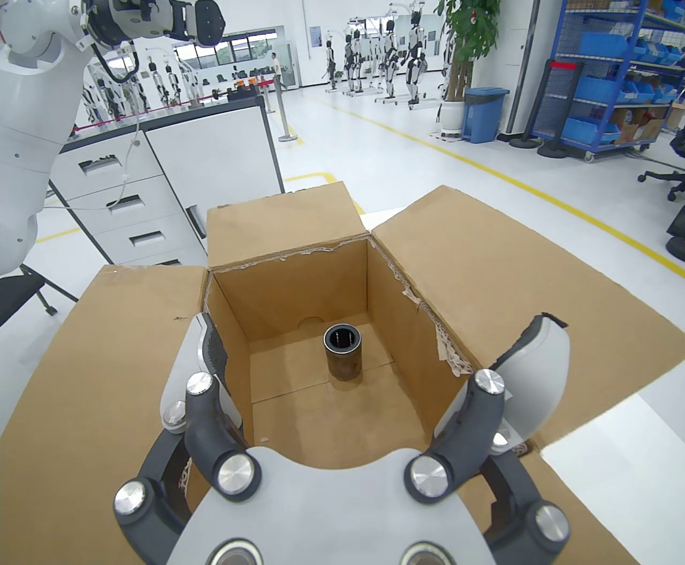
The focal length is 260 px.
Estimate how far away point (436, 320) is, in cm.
24.9
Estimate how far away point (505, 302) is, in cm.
22.5
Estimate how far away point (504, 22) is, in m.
2.166
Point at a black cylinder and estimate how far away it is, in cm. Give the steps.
Position in the image: (342, 357)
Opposite edges: (341, 323), (343, 381)
Apparent span = sqrt((343 - 341)^2 + (381 - 323)^2) = 58 px
Physical span: about 8.1 cm
Distance = focal length * physical span / apparent span = 260 * 8.1 / 58 = 36.3 cm
